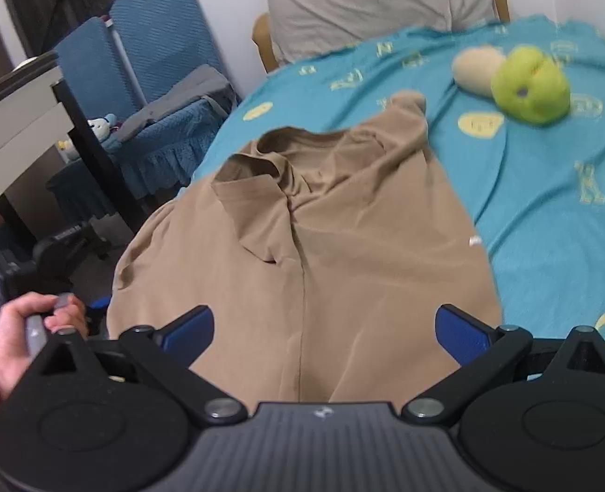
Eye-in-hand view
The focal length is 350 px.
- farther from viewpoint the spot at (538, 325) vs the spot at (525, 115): spot at (525, 115)
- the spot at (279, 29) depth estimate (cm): 89.1
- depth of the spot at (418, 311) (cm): 21.3
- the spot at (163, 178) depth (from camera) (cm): 106.5
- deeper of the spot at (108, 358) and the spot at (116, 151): spot at (116, 151)
